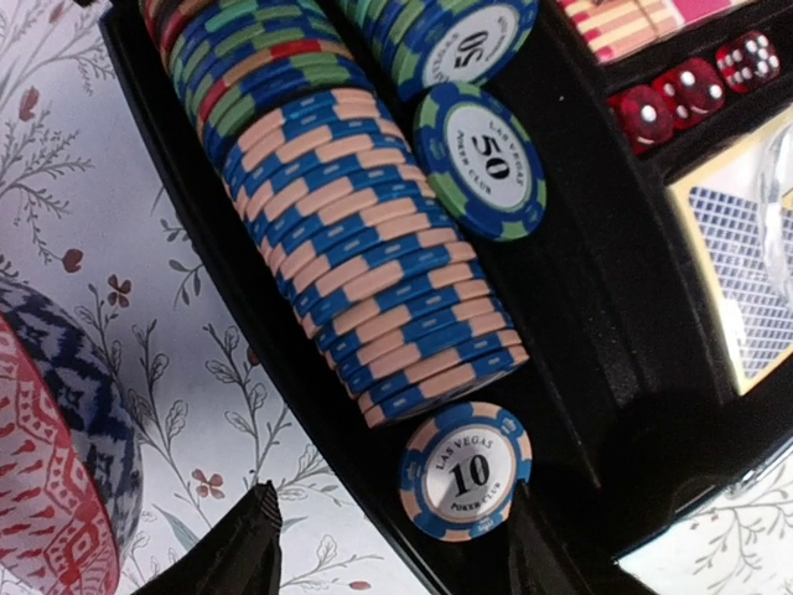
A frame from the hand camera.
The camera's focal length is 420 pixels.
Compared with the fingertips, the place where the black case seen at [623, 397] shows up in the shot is higher.
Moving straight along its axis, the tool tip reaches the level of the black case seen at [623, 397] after 0.025 meters.
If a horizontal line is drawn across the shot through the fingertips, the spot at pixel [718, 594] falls below it.
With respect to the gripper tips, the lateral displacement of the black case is 0.069 meters right.
